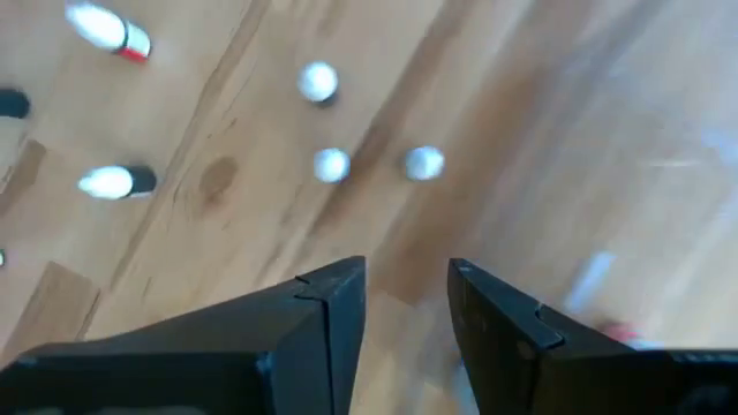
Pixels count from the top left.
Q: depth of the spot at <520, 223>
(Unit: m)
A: Looks like 0.239 meters.
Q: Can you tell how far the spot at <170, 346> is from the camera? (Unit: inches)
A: I'd say 1.8 inches.
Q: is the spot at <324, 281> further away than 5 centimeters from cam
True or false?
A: True
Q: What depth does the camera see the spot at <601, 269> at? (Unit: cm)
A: About 24.3 centimeters from the camera.
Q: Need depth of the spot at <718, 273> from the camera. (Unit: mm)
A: I'd say 244 millimeters.
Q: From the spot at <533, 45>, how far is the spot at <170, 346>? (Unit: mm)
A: About 246 millimeters apart.
